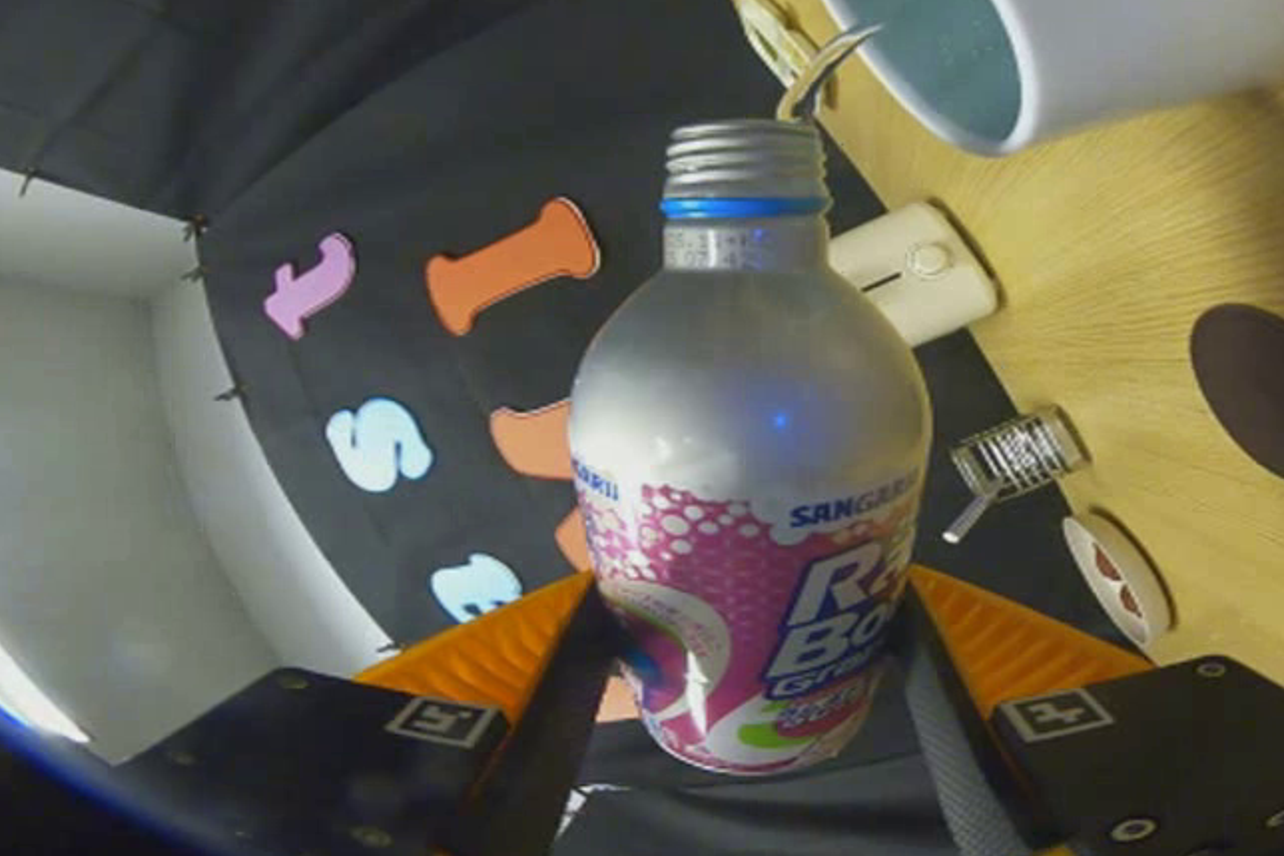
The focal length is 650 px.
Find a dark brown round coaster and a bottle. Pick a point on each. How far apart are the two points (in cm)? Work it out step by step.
Dark brown round coaster: pixel (1277, 394), depth ~ 17.3 cm
Bottle: pixel (754, 428), depth ~ 9.1 cm
Difference across the image ~ 19.3 cm
Depth difference = 17.3 - 9.1 = 8.2 cm
Straight-line distance = sqrt(difference across the image**2 + depth difference**2) = sqrt(19.3**2 + 8.2**2) = 21.0 cm
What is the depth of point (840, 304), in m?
0.103
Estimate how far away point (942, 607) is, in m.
0.115
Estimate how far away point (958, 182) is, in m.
0.375
